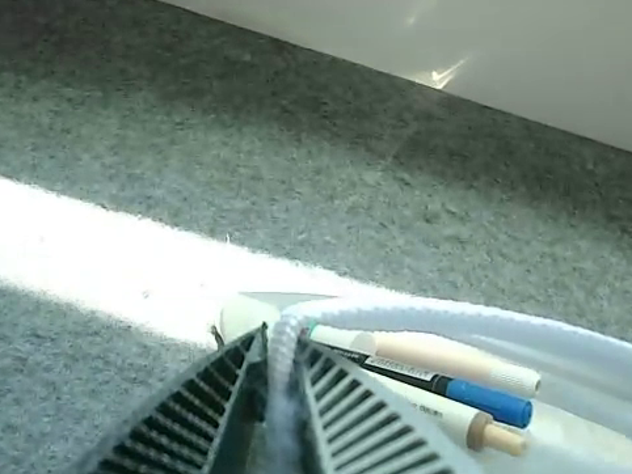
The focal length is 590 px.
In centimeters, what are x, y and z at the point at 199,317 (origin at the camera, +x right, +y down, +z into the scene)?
(-6.4, 4.4, 32.3)

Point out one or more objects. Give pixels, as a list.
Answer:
- pouch (603,338)

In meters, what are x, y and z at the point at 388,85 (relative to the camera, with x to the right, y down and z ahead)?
(0.062, -0.130, 0.519)

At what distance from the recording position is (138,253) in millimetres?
337

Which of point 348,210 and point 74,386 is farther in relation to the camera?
point 348,210

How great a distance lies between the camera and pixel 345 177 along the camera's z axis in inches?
17.38

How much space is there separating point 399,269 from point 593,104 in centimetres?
21.4

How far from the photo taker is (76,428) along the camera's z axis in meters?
0.264

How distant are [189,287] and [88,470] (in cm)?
25.2

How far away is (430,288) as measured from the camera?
0.397 metres

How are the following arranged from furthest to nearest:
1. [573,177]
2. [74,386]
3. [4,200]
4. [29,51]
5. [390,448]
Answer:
[573,177] > [29,51] > [4,200] > [74,386] > [390,448]

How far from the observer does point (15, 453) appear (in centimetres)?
25.0

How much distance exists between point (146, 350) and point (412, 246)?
0.200 metres

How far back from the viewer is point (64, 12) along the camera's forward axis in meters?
0.459

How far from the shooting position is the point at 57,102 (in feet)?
1.295

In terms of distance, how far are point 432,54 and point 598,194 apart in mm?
205

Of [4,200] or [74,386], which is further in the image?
[4,200]

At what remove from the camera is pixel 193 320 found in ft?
1.054
